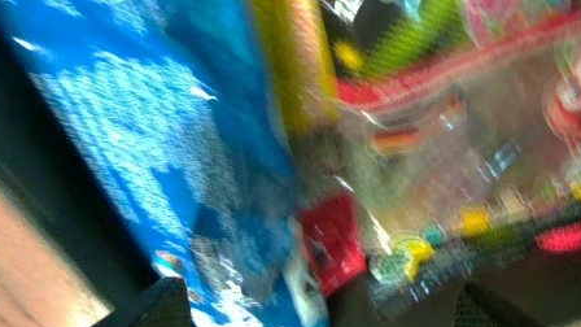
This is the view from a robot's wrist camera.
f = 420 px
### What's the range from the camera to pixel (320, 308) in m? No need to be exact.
0.14

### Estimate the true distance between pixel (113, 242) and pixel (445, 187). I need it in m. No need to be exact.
0.09

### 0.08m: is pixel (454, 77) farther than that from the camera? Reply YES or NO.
YES

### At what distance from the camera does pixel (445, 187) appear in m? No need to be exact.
0.12

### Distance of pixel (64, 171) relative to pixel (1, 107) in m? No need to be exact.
0.02

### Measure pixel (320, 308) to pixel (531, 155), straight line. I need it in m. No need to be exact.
0.08

